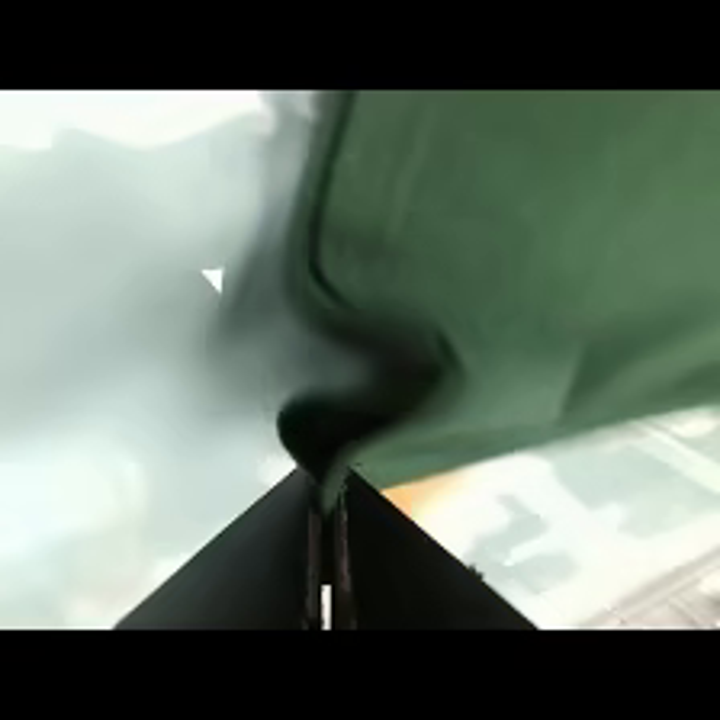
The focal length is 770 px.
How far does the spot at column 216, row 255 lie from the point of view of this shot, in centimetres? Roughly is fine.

13 centimetres

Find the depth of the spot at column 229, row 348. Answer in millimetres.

151 millimetres

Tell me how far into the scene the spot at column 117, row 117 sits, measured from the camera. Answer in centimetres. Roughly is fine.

11 centimetres

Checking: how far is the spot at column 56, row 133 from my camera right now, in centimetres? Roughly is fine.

10 centimetres

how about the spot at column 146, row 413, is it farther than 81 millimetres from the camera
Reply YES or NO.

YES

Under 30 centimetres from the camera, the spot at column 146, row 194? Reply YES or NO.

YES

